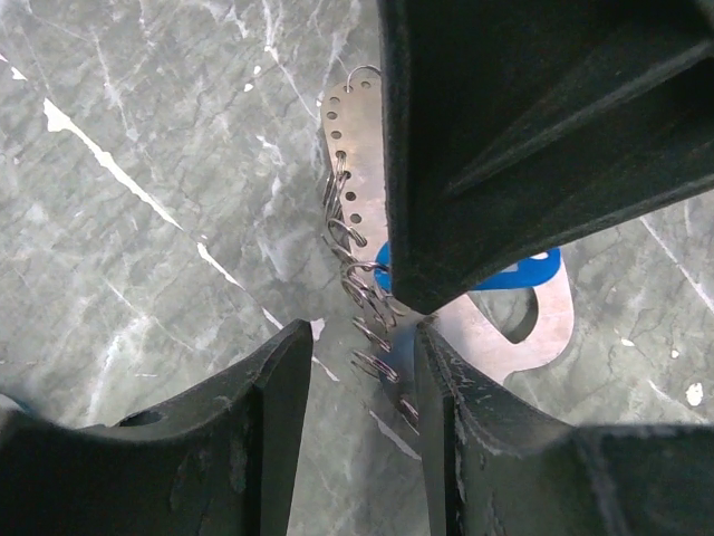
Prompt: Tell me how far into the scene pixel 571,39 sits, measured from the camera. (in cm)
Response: 6.9 cm.

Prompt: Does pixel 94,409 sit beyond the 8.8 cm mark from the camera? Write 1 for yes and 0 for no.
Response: 1

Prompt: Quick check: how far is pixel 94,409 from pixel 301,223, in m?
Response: 0.106 m.

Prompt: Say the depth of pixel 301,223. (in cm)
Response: 20.3 cm.

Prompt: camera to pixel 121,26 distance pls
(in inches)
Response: 9.8 in.

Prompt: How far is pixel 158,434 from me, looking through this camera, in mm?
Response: 64 mm.

